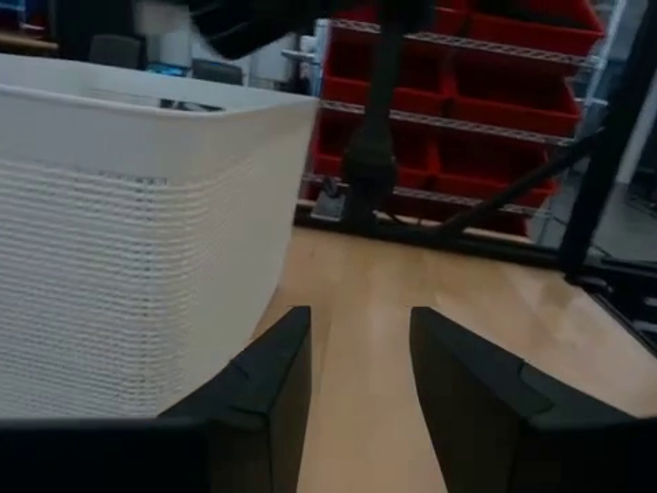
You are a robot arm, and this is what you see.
(1) I need to center on the white perforated plastic bin seen at (62, 234). Shift left or right?
(A) right
(B) left
Solution: B
(2) What advance is still needed to bring the fingertips level with the white perforated plastic bin seen at (62, 234)?
(A) 903 millimetres
(B) 193 millimetres
(C) 89 millimetres
(D) 417 millimetres
Solution: C
